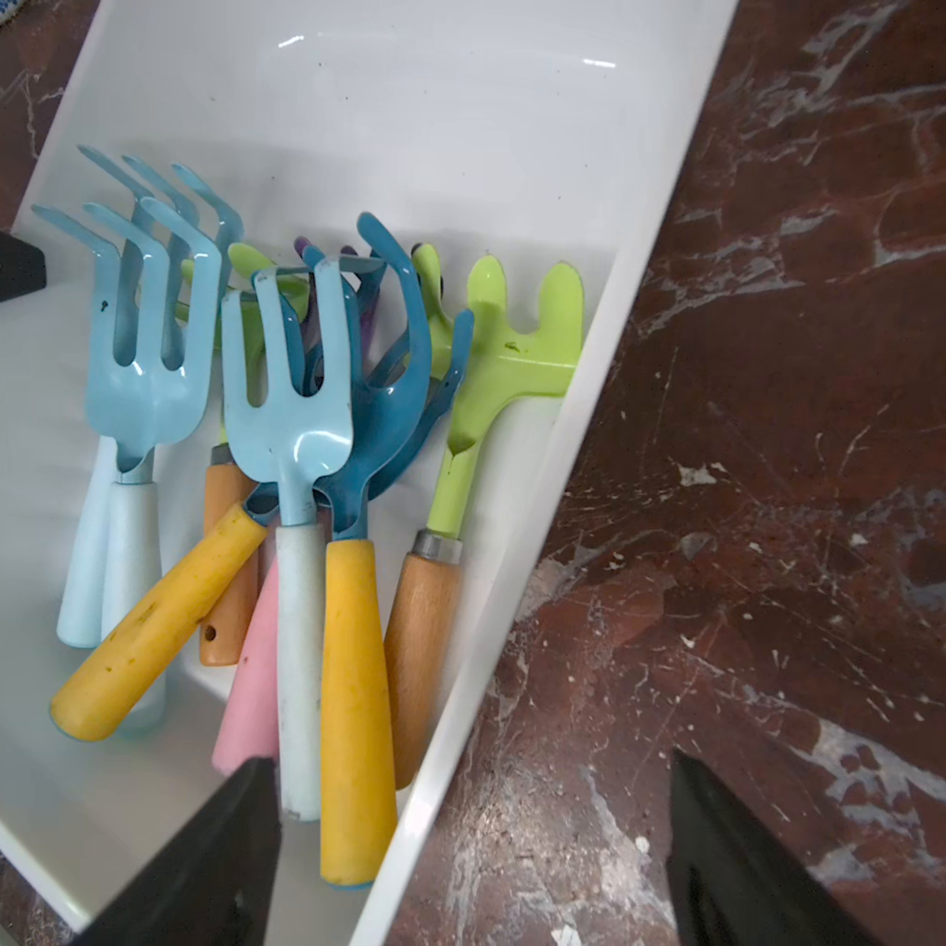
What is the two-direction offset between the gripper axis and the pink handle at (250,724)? It's 8.4 cm left and 8.1 cm down in the gripper's frame.
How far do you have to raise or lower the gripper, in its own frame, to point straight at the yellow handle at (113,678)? It's 6.0 cm down.
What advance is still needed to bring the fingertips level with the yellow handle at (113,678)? About 8.0 cm, forward only.
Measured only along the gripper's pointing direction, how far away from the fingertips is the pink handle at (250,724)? Close to 7.9 cm.
